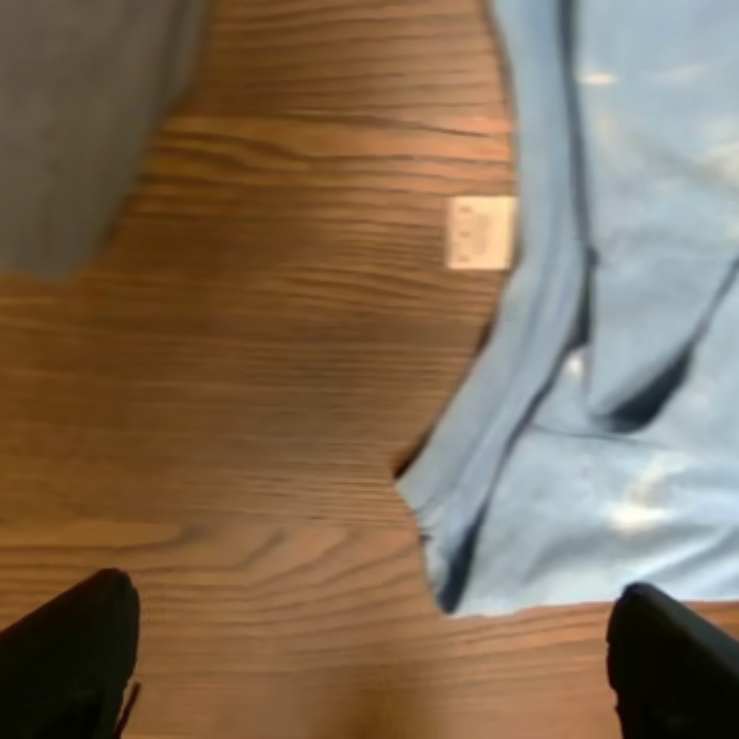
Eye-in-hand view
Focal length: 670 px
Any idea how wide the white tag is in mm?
24 millimeters

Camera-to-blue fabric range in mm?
255 millimeters

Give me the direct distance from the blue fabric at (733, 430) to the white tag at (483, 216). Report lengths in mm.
128 millimeters

